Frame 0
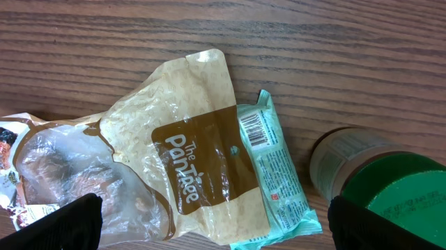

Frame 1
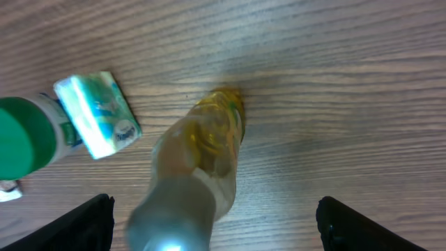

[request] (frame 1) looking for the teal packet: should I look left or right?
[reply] left
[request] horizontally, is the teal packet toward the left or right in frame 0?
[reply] right
